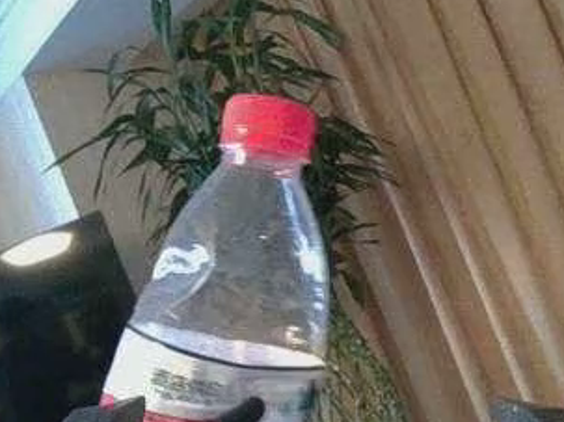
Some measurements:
What's the range from the camera to the point at column 28, row 322?
a: 16.4 feet
b: 7.7 feet
Answer:
b: 7.7 feet
What's the range from the camera to the point at column 194, row 114?
a: 7.1 feet
b: 4.9 feet
Answer:
a: 7.1 feet
What's the range from the camera to the point at column 207, row 138?
a: 13.6 feet
b: 3.2 feet
c: 6.6 feet
d: 28.0 feet
Answer:
c: 6.6 feet
What's the range from the camera to the point at column 471, row 118?
a: 7.7 feet
b: 11.2 feet
Answer:
a: 7.7 feet
What's the range from the camera to the point at column 82, row 387?
a: 7.7 feet
b: 15.5 feet
Answer:
a: 7.7 feet
What's the range from the camera to the point at column 475, row 342?
a: 5.6 feet
b: 8.2 feet
Answer:
b: 8.2 feet
